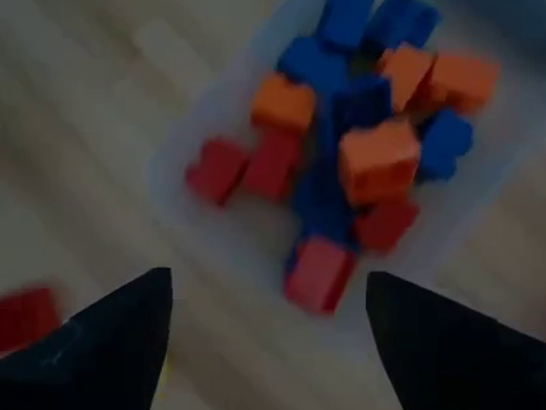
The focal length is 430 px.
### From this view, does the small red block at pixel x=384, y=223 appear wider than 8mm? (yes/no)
yes

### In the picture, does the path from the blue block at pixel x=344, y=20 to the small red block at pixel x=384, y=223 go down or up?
down

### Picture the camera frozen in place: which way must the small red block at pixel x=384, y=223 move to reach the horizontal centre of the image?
left

